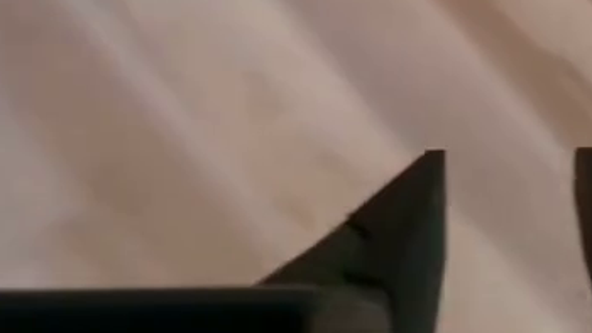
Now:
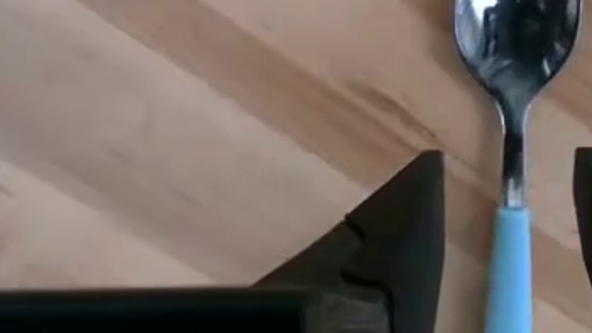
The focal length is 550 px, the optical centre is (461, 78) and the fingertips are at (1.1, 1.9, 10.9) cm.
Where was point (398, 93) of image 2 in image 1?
[580, 60]
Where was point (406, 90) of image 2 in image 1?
[587, 52]
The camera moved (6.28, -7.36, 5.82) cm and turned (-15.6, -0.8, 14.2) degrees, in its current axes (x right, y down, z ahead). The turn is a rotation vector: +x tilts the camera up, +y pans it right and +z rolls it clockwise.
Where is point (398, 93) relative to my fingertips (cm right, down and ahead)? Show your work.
Match in image 1: (580, 60)
Lens distortion: small
Corrected for the turn = (580, 60) rotated by (15.6, 0.8, -14.2) degrees = (567, -126)
Parallax in y = -126 - 93 = -219 px
Pixels from centre = -126 - 78 = -204 px
Depth = (focal length · move down - pixels from centre · move ahead) / parallax = (550 · (-7.36) - (-204) · 5.82) / (-219) = (-4048 - (-1187.28)) / (-219) = -2860.72 / (-219) = 13.1 cm
Right of the camera = (x - centre x) · depth / focal length = (398 - 461) · 13.1 / 550 = -1.5 cm
Down from the camera = (y - centre y) · depth / focal length = (93 - 78) · 13.1 / 550 = 0.4 cm
From the fingertips = (right, down, depth) - fingertips = (-1.5, 0.4, 13.1) - (1.1, 1.9, 10.9) = (-2.6, -1.5, 2.2) cm
Between the fingers? no
